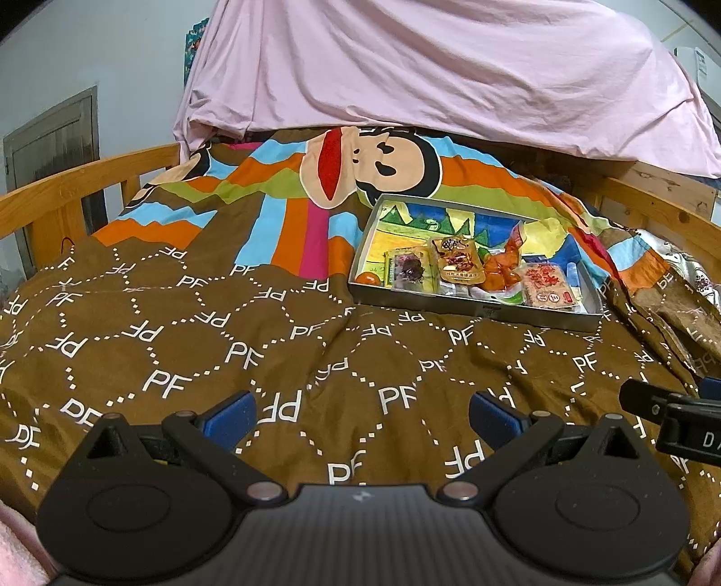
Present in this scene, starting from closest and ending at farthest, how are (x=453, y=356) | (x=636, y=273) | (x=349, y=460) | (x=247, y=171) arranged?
(x=349, y=460) < (x=453, y=356) < (x=636, y=273) < (x=247, y=171)

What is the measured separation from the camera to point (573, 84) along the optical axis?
0.525m

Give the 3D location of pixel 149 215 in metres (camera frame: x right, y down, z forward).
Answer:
(-0.330, -0.151, 0.425)

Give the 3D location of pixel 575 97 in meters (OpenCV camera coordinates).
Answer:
(0.497, -0.504, 0.539)

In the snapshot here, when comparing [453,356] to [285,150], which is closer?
[453,356]

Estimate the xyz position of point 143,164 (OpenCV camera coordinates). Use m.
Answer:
(-0.473, -0.320, 0.555)

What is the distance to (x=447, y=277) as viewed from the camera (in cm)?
41.8

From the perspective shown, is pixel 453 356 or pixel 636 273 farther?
pixel 636 273

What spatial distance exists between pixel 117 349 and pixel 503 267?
437mm

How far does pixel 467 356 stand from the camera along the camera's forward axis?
0.325m

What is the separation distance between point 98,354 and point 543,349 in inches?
17.20

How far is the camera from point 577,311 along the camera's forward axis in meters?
0.390

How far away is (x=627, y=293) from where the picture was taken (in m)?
0.407

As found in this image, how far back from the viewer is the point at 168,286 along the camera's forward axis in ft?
1.054

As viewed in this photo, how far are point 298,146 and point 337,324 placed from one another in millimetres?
498

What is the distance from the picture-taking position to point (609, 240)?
20.52 inches

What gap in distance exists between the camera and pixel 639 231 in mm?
475

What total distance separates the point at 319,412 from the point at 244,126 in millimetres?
788

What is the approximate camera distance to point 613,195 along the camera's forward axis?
0.627m

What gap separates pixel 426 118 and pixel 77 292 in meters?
0.751

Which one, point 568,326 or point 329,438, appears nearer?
point 329,438

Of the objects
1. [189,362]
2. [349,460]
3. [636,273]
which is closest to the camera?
[349,460]

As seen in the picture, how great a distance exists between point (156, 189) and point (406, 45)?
678mm
